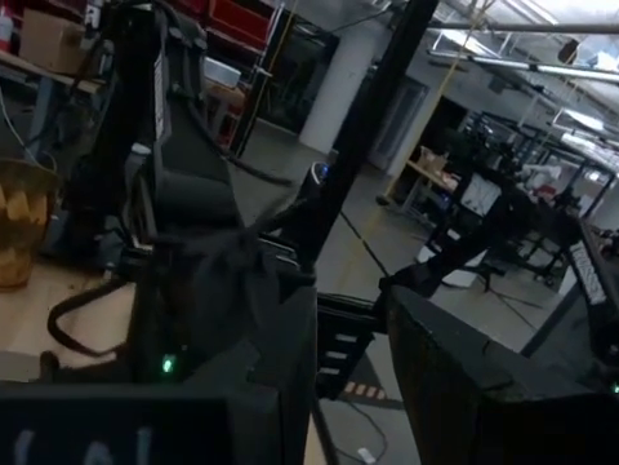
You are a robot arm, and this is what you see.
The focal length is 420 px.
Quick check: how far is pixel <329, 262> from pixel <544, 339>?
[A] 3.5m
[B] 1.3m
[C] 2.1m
[C] 2.1m
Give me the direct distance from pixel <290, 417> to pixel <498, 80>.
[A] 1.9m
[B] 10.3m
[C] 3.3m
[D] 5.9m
[D] 5.9m
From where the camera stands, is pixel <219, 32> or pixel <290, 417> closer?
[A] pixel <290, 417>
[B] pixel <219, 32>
[A] pixel <290, 417>
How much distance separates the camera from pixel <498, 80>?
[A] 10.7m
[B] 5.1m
[B] 5.1m
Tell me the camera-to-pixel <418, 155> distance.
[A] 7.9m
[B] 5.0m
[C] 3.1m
[B] 5.0m
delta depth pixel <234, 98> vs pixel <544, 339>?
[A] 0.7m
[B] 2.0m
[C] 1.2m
[C] 1.2m
